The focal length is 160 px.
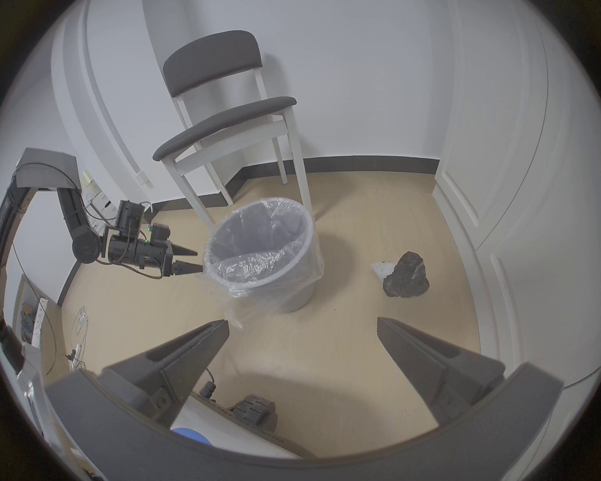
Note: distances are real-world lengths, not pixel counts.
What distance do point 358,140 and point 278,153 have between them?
16.21 inches

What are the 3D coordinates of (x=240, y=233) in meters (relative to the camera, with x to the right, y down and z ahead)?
(-0.148, -0.020, 0.381)

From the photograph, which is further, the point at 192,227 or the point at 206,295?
the point at 192,227

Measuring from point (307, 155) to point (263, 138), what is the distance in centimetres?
52.9

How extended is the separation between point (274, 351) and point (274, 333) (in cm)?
4.8

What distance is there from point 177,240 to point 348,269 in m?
0.88

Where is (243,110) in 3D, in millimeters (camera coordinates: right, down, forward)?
(-135, -306, 301)

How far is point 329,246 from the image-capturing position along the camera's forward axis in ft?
1.83

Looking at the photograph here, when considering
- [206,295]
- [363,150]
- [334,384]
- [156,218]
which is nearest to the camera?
[334,384]

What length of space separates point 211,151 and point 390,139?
0.80m

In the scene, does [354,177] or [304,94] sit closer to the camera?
[304,94]

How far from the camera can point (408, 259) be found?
11.78 inches

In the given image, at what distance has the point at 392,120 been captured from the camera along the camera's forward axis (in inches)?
23.22

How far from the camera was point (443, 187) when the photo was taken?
49.7 cm

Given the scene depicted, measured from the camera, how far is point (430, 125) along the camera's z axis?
54.0 cm

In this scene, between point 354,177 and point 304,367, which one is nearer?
point 304,367

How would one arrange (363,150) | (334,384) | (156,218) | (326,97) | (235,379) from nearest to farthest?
(334,384) → (235,379) → (326,97) → (363,150) → (156,218)

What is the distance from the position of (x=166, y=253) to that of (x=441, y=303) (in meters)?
0.70

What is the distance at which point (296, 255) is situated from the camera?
26.6cm

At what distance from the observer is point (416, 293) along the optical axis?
0.26 metres

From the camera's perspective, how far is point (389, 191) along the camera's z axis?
2.255 feet

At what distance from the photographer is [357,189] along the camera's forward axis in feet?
2.40

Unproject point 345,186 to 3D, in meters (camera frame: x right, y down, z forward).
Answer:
(0.220, -0.274, 0.767)
